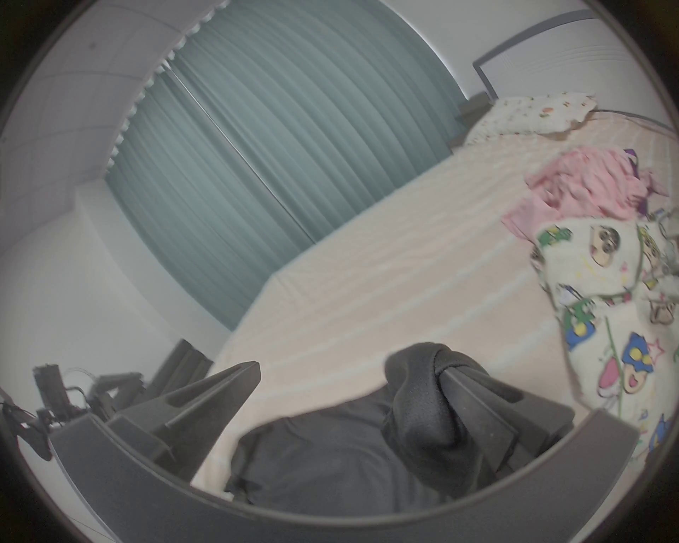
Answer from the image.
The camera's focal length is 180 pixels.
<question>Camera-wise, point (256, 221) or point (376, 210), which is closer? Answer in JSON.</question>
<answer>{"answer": "point (376, 210)"}</answer>
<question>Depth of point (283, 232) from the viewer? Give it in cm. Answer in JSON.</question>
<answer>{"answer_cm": 149.5}</answer>
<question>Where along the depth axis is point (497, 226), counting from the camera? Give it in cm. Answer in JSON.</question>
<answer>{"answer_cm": 27.3}</answer>
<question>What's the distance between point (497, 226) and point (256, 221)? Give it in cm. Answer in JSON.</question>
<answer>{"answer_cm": 158.7}</answer>
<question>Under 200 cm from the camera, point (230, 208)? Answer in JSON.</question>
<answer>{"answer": true}</answer>
